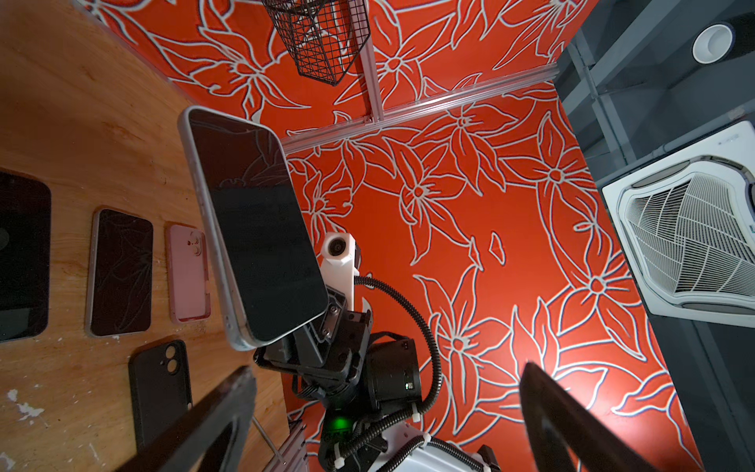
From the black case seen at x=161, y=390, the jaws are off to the right as seen in the photo.
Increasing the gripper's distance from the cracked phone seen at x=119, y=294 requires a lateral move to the right.
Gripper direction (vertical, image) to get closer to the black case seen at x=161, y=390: down.
